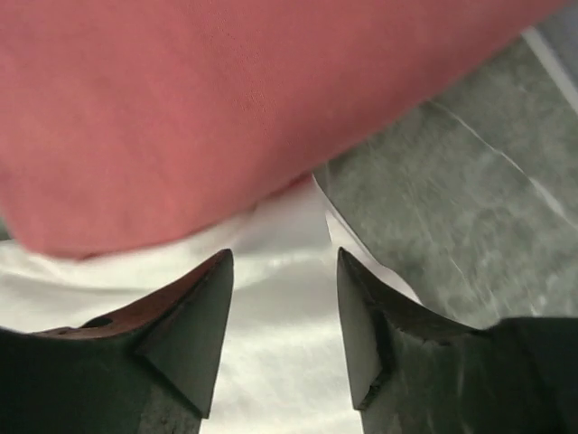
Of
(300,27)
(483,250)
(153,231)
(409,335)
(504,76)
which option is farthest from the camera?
(483,250)

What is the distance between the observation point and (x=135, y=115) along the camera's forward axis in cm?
15.0

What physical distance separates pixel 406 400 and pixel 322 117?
112mm

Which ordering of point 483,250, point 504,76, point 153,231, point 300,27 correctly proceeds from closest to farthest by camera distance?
point 300,27, point 153,231, point 504,76, point 483,250

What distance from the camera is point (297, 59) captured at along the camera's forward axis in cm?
14.0

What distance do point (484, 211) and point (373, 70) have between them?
5.03 inches

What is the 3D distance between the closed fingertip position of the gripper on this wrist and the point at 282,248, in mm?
63

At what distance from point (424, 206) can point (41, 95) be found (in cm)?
20.7

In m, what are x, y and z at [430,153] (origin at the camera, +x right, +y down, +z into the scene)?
(0.081, -0.037, 0.213)

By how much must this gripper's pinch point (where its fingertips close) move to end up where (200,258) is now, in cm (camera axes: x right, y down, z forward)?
(-4.7, 0.5, 4.3)

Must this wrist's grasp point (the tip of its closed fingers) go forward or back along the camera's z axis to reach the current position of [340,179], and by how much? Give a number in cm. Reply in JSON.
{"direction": "forward", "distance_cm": 7.0}

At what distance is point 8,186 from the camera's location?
0.520ft

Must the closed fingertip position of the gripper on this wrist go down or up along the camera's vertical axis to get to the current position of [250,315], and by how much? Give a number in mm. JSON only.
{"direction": "down", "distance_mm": 49}

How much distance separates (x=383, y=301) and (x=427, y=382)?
39mm

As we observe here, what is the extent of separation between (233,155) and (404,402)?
112 millimetres

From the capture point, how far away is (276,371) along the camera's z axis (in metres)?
0.250

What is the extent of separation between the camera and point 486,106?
20.5 cm

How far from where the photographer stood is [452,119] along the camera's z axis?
0.208 meters

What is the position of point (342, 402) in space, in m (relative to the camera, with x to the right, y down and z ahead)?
(0.033, 0.134, 0.253)

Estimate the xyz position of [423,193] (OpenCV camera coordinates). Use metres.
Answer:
(0.078, -0.013, 0.218)

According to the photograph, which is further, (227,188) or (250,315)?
(250,315)

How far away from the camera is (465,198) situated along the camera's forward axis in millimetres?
216

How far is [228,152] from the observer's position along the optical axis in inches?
5.77

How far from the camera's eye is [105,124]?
151mm

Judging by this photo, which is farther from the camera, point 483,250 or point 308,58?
point 483,250

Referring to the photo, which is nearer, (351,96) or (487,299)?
(351,96)
